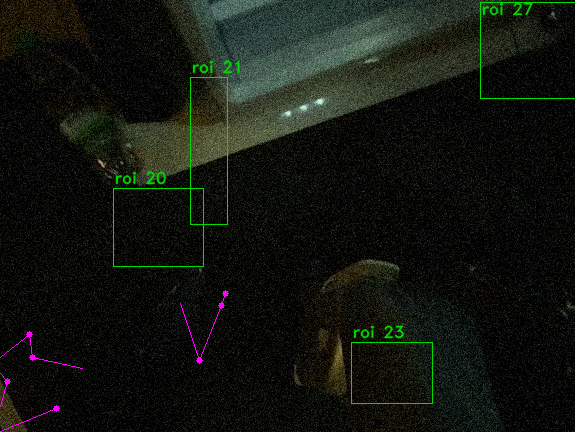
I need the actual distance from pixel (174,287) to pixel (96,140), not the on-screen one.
54.5 cm.
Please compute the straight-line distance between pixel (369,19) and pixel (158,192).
36.4 cm.
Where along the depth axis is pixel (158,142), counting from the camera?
64.3 cm.
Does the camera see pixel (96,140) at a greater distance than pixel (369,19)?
Yes.
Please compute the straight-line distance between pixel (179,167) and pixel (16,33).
26.6 cm.
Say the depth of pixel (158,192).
65.2 cm.
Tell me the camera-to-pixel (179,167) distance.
65.1 cm.
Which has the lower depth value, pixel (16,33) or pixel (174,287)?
Pixel (174,287).
